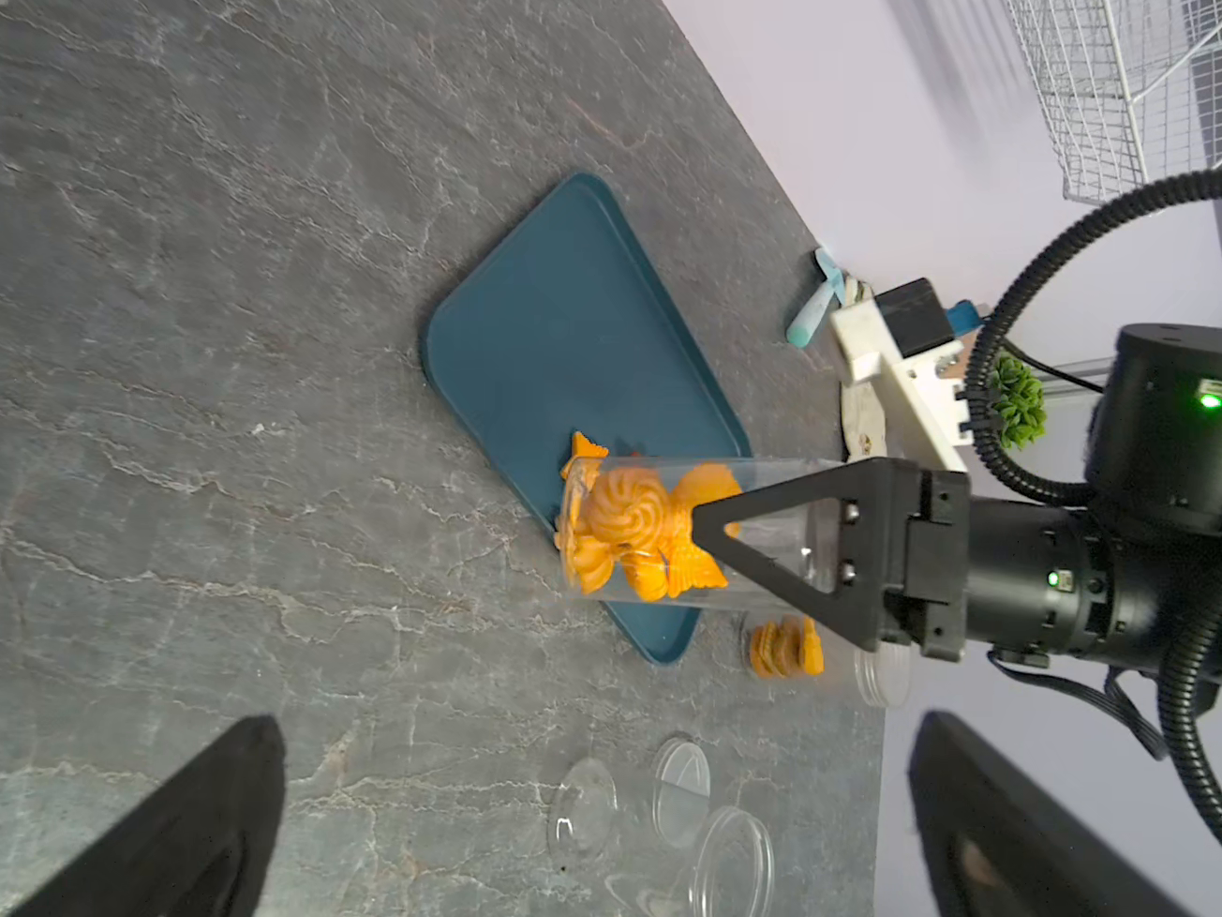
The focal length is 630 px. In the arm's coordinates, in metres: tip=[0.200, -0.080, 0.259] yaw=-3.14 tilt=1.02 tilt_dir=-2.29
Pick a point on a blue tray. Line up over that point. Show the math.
Blue tray: pixel (558, 342)
Where the gripper would land: (145, 624)
Offset right in the picture: about 0.219 m
Offset up in the picture: about 0.158 m
Picture right, in the arm's axes = (cos(yaw), sin(yaw)) = (cos(-3.14), sin(-3.14)) = (-1.000, -0.002)
Picture up, in the arm's axes = (-sin(yaw), cos(yaw)) = (0.002, -1.000)
Move = offset right * picture right + offset up * picture up = 0.219 * (-1.000, -0.002) + 0.158 * (0.002, -1.000) = (-0.219, -0.158) m
Goal = tip + move = (0.200, -0.080) + (-0.219, -0.158) = (-0.019, -0.238) m
Length of the move = sqrt((-0.219)^2 + (-0.158)^2) = 0.270 m
Lined up before the move (within 0.02 m)? 0.270 >= 0.02, so no
